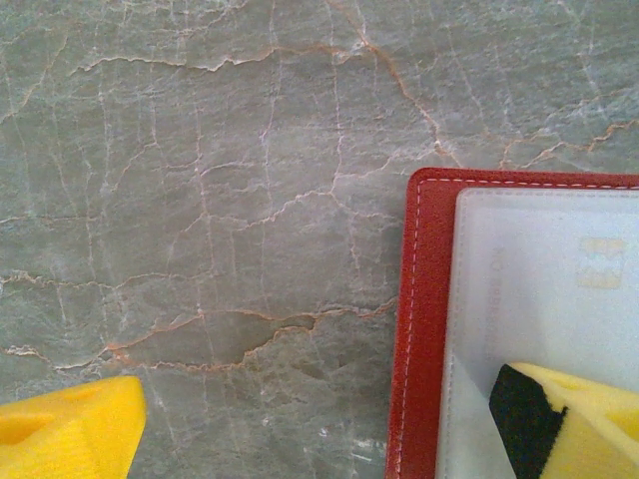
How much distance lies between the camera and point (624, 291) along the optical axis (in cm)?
8.5

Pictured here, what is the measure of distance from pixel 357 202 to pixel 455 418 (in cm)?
6.3

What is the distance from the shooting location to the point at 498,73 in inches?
3.99

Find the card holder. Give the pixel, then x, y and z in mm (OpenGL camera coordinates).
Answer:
(424, 300), at (29, -16, -102)

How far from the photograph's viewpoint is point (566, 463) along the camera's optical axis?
6.9 centimetres

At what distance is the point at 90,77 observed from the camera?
135 millimetres

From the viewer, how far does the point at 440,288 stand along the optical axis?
3.95 inches

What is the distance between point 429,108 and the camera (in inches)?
4.16

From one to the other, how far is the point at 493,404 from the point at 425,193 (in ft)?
0.18

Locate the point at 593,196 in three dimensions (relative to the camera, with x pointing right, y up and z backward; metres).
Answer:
(0.063, 0.010, -0.088)

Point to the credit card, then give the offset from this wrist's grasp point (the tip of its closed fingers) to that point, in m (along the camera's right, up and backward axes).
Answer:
[539,289], offset (0.051, 0.023, 0.003)

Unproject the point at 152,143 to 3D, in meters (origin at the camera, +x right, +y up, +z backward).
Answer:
(-0.053, 0.032, -0.128)

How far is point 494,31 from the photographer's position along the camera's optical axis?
0.333 ft

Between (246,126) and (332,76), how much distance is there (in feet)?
0.10

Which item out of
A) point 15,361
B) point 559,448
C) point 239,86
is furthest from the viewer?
point 15,361

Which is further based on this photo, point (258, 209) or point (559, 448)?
point (258, 209)

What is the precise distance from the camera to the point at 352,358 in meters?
0.11

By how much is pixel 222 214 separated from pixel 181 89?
4.3 cm

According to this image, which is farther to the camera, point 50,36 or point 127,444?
point 50,36
